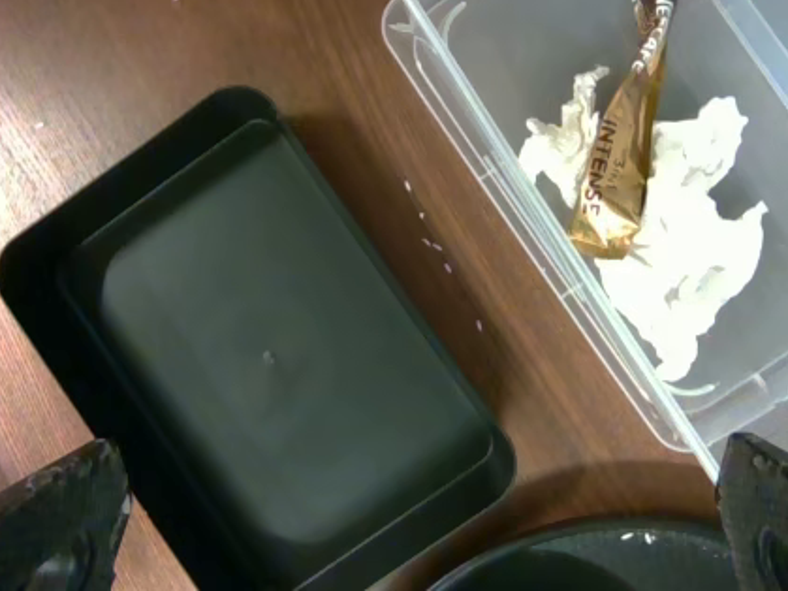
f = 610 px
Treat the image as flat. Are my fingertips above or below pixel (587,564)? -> above
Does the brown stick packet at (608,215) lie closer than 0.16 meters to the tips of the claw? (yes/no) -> no
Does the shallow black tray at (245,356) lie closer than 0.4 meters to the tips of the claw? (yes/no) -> yes
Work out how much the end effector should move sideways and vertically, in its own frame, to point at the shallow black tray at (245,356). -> left 0.111 meters, down 0.147 meters
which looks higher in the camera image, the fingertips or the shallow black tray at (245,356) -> the shallow black tray at (245,356)
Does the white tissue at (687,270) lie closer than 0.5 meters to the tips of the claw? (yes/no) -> yes
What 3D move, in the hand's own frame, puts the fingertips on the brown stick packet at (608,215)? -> right 0.098 meters, down 0.056 meters, forward 0.238 meters
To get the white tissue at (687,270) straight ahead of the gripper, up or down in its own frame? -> down
